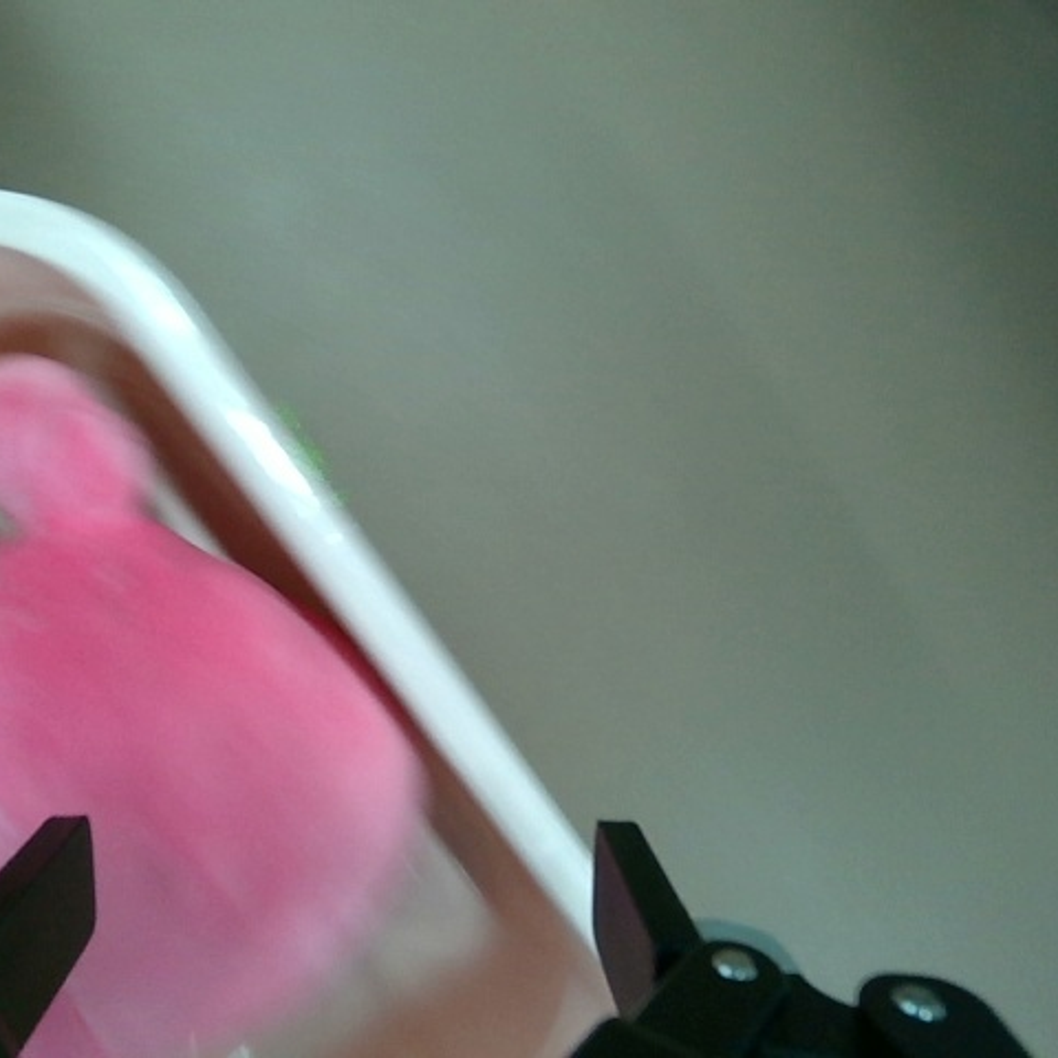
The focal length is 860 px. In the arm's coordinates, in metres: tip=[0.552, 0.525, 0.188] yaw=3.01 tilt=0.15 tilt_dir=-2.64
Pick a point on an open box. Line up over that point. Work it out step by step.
Open box: at (338, 596)
Spot straight below the gripper: (338, 757)
Gap right in the image ≈ 0.000 m
Gap up in the image ≈ 0.042 m
Image right, in the arm's axes = (cos(yaw), sin(yaw)) = (cos(3.01), sin(3.01)) = (-0.991, 0.131)
Image up, in the arm's axes = (-sin(yaw), cos(yaw)) = (-0.131, -0.991)
Move = gap right * image right + gap up * image up = 0.000 * (-0.991, 0.131) + 0.042 * (-0.131, -0.991) = (-0.006, -0.042) m
Goal = tip + move = (0.552, 0.525) + (-0.006, -0.042) = (0.546, 0.483) m
Distance to move = sqrt((-0.006)^2 + (-0.042)^2) = 0.042 m
Already lined up (within 0.02 m)? 0.042 >= 0.02, so no
